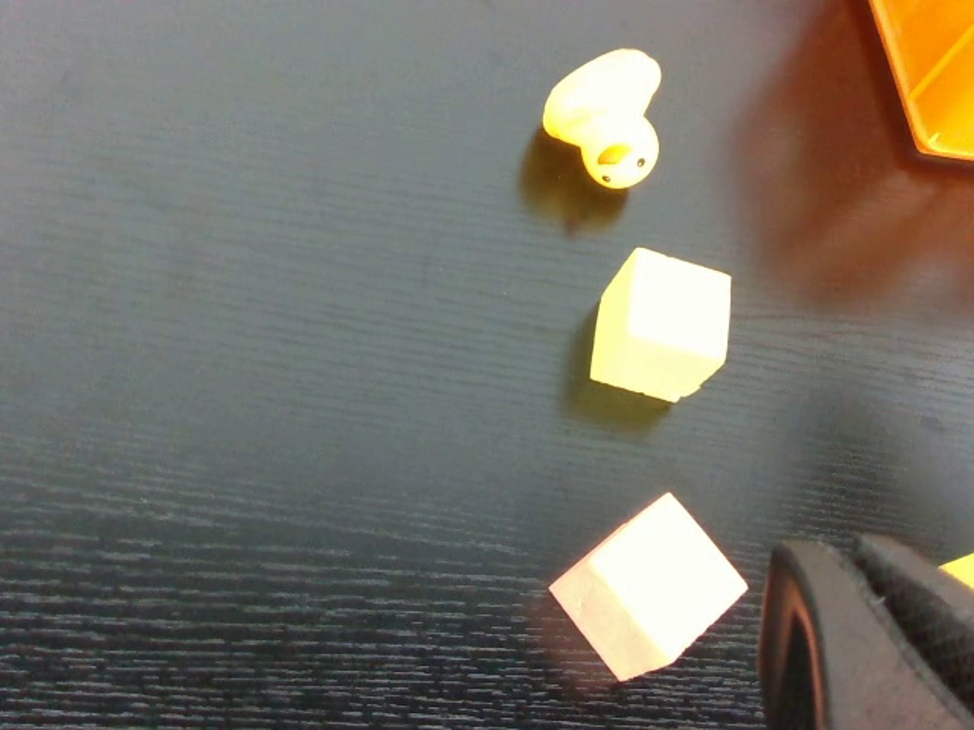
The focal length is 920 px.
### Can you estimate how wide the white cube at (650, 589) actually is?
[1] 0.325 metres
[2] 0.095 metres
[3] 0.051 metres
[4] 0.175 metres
3

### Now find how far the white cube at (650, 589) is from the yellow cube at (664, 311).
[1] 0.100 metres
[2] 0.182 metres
1

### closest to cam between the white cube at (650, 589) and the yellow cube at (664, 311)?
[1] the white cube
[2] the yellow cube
1

